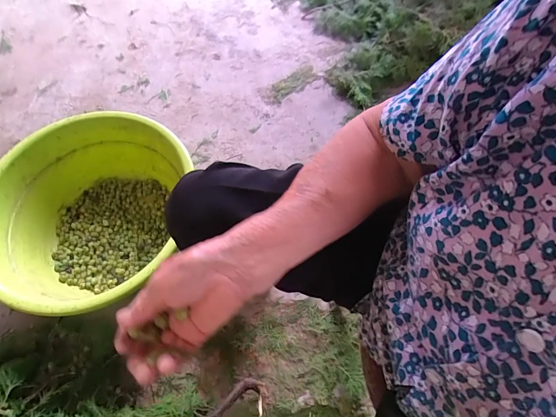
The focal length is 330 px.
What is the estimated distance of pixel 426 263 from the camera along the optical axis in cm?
26.5

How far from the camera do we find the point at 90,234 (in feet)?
2.536

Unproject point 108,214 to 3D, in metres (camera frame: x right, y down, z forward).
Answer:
(-0.433, 0.015, 0.799)

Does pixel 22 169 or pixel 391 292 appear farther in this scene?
pixel 22 169

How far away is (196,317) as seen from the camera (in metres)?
0.277

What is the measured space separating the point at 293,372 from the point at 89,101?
37.80 inches

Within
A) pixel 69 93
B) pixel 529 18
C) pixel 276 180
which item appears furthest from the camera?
pixel 69 93

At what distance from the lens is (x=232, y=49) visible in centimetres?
111.3

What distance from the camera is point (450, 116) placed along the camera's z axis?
0.239m

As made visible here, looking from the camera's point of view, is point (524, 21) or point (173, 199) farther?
point (173, 199)

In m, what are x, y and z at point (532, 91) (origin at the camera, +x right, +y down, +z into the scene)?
(0.139, -0.064, 0.193)

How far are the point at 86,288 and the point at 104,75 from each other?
0.686 metres

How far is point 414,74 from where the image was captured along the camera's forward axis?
104.4cm

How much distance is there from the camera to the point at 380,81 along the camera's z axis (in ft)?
3.298

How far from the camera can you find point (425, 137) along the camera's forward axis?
0.270 metres

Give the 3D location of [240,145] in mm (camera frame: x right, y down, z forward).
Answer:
(-107, -176, 906)

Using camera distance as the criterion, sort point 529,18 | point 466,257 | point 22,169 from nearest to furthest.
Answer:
1. point 529,18
2. point 466,257
3. point 22,169

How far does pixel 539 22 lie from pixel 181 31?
3.911ft

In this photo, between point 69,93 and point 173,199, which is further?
point 69,93

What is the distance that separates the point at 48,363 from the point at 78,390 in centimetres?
10.0

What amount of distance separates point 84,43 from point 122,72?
0.191 metres

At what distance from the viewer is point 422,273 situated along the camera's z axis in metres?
0.267

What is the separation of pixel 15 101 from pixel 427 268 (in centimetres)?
125.2
